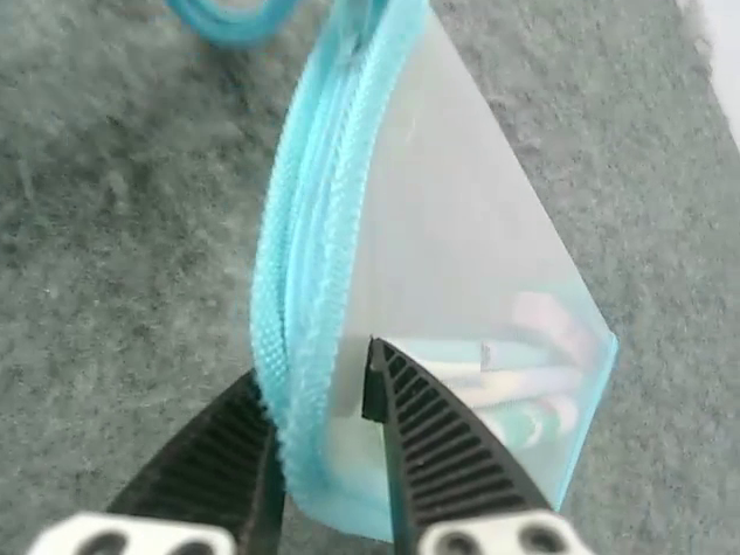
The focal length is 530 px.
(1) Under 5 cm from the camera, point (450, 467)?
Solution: no
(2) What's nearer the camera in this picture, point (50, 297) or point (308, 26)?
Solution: The nearer one is point (50, 297).
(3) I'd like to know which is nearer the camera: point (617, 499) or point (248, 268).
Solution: Looks like point (248, 268).
